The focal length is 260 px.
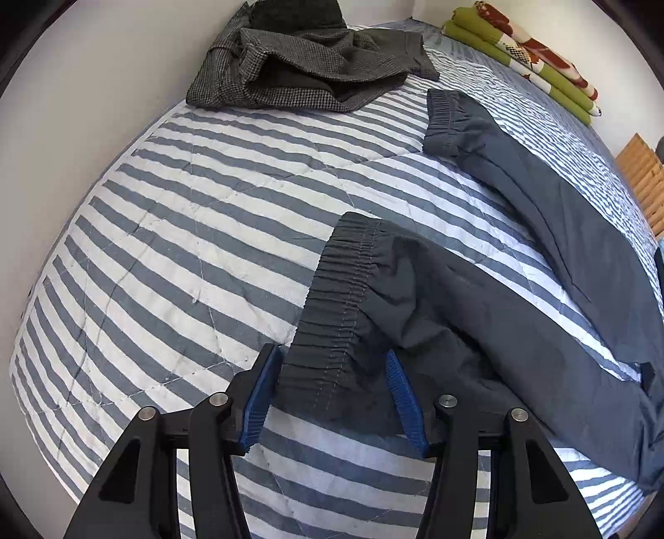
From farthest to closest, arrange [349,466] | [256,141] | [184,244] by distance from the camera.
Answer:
[256,141]
[184,244]
[349,466]

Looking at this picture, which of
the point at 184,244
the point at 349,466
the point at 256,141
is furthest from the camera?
the point at 256,141

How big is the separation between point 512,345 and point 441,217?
0.313 ft

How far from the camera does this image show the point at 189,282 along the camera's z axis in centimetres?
12.1

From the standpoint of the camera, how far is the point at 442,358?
0.378ft

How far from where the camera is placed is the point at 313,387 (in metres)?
0.103

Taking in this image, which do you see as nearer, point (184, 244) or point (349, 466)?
point (349, 466)

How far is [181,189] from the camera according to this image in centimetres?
14.8

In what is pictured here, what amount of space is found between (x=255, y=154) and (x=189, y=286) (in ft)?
0.354

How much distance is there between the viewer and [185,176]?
0.503ft

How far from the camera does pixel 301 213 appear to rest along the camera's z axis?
0.481 ft

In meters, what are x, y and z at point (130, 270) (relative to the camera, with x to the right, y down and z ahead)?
(-0.124, -0.006, 0.120)

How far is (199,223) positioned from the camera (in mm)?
137

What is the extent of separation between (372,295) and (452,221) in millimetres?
91

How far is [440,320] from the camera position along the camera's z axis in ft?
0.405

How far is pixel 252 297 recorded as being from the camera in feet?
0.401

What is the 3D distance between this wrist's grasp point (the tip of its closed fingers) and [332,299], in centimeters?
3.1

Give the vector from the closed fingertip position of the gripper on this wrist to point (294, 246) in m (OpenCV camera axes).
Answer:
(-0.021, -0.053, 0.007)

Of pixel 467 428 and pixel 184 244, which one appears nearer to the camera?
pixel 467 428

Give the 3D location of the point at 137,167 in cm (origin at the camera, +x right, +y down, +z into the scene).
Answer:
(-17.0, -9.8, 15.7)

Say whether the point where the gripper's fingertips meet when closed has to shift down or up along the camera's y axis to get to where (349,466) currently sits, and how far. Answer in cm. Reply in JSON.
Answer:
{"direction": "down", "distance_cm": 5.2}

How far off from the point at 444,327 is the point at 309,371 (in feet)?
0.234

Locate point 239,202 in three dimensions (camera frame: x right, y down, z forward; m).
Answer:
(-0.058, -0.048, 0.146)

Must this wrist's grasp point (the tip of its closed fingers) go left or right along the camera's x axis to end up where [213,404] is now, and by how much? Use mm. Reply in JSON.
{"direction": "left", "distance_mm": 39}

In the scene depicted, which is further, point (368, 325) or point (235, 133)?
point (235, 133)

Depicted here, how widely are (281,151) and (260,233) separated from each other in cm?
7.7

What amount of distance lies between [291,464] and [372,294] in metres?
0.089
